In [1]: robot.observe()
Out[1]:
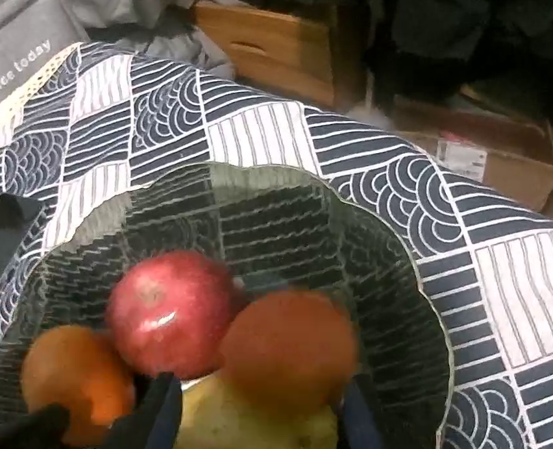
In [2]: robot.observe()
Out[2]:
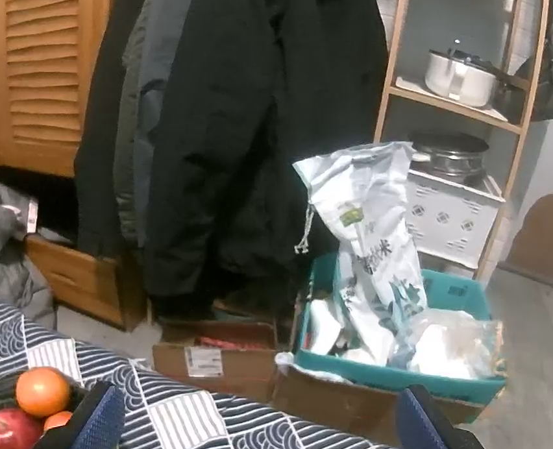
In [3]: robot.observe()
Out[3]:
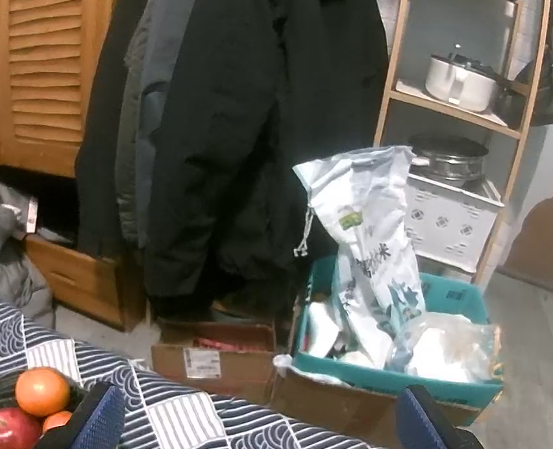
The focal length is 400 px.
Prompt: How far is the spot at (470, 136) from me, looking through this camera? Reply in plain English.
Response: Relative to the camera, the spot at (470, 136) sits at a depth of 36.6 in.

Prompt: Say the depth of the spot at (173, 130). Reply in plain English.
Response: Along the camera's viewing axis, the spot at (173, 130) is 22.6 in out.

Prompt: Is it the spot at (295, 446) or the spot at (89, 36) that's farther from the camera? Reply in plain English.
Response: Ranking the spot at (295, 446) and the spot at (89, 36) by depth, the farther comes out as the spot at (89, 36).

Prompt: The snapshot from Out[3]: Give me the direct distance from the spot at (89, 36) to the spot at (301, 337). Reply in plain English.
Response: The straight-line distance between the spot at (89, 36) and the spot at (301, 337) is 26.2 in.

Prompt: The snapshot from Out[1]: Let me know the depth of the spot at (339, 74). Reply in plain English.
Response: The distance between the lens and the spot at (339, 74) is 27.8 in.

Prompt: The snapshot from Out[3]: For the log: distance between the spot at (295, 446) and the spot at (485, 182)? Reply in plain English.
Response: The estimated distance from the spot at (485, 182) to the spot at (295, 446) is 27.3 in.

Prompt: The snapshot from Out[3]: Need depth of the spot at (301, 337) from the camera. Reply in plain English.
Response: The depth of the spot at (301, 337) is 22.6 in.

